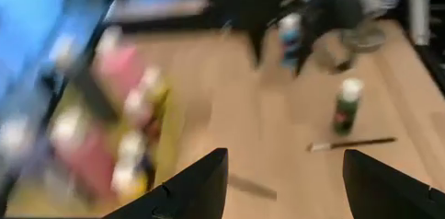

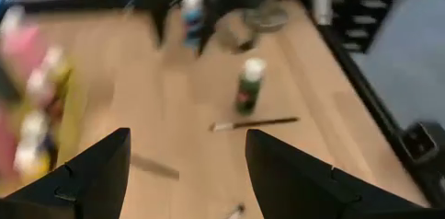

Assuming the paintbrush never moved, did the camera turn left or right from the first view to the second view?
right

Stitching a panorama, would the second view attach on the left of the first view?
no

